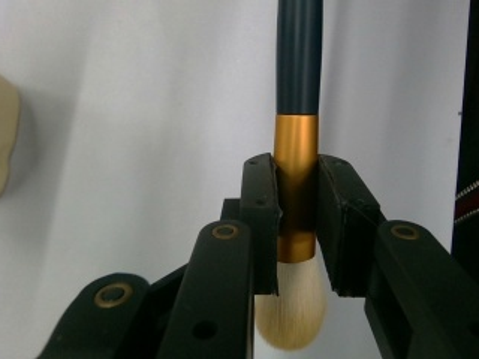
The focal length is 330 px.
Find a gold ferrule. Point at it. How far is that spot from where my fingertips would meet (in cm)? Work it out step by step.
Where the fingertips would meet: at (290, 185), depth ≈ 11.2 cm
Gold ferrule: at (295, 126), depth ≈ 8.2 cm
Ahead = object depth − fingertip depth = 8.2 − 11.2 = -3.0 cm
Right of the fingertips ≈ -0.1 cm
Down from the fingertips ≈ -1.5 cm
Distance = √(ahead² + right² + down²) = √((-3.0)² + (-0.1)² + (-1.5)²) = 3.4 cm
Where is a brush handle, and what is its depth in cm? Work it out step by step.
Pixel: (300, 18)
Opposite edges: (277, 57), (321, 57)
Span in the image = 321 − 277 = 44 px
Real span ≈ 1.1 cm
Depth = focal length × real span ÷ span in the image = 330 × 1.1 ÷ 44 = 8.3 cm
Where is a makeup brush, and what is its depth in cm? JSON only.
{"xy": [291, 311], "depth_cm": 9.5}
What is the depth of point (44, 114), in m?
0.206
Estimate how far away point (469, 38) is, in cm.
21.5
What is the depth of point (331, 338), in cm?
20.1
